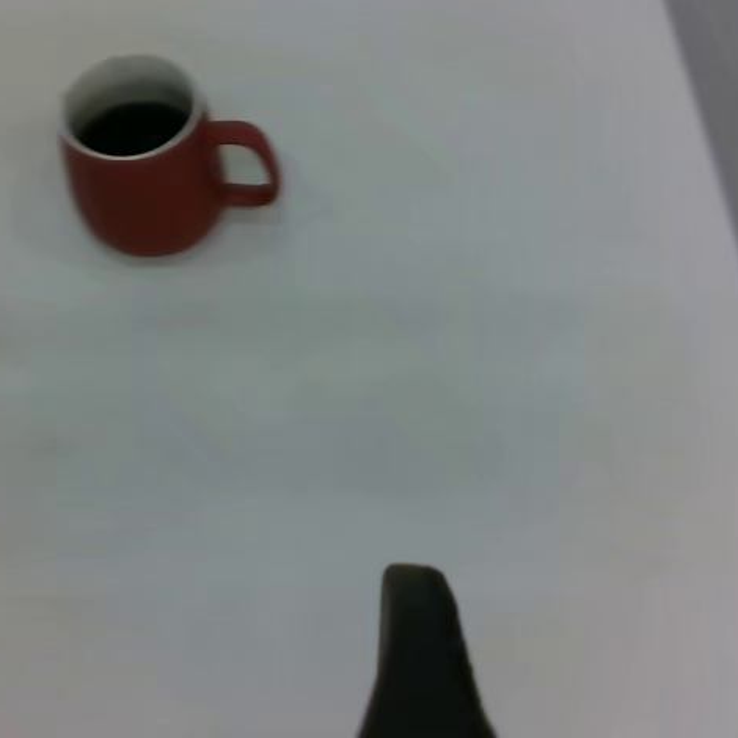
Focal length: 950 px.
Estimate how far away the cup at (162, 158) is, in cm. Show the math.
True size: about 10.6 cm
Opposite edges: (108, 59), (205, 234)
Size in pixels = sqrt((205 - 108)^2 + (234 - 59)^2) = 200 px
Distance = focal length * true size / size in pixels = 950 * 10.6 / 200 = 50.4 cm
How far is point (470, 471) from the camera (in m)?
0.44
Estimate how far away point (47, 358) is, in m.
0.48
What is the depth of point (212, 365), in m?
0.48
